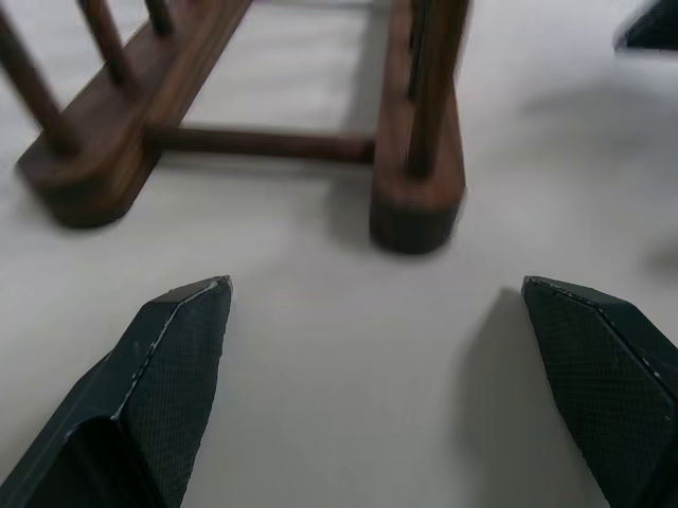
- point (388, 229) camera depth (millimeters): 109
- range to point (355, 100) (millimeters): 164
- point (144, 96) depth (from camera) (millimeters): 138
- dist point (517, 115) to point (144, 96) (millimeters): 132
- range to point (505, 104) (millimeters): 159
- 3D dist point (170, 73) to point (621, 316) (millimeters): 155
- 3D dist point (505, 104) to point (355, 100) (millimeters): 58
